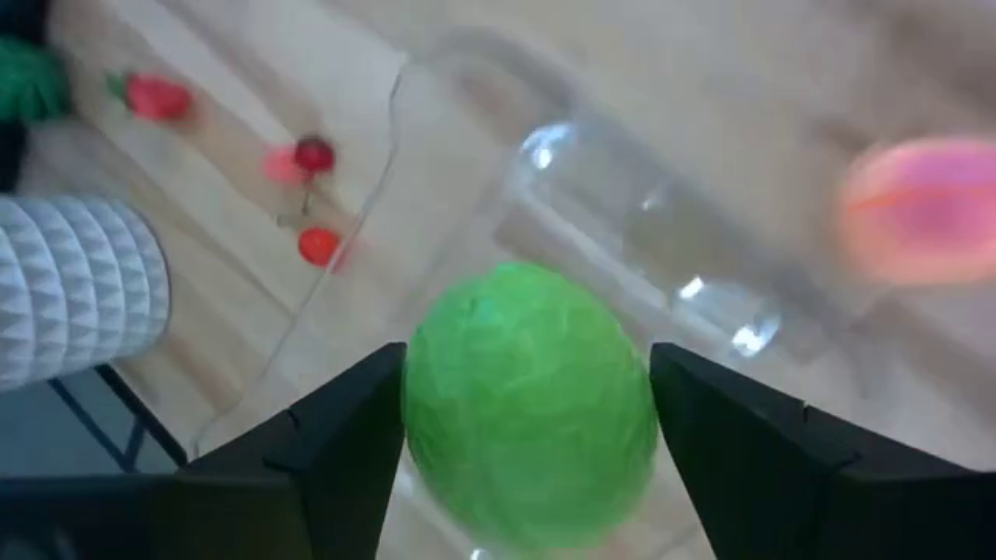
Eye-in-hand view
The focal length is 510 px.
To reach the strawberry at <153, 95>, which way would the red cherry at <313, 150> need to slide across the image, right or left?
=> Left
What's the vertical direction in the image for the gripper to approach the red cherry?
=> Up
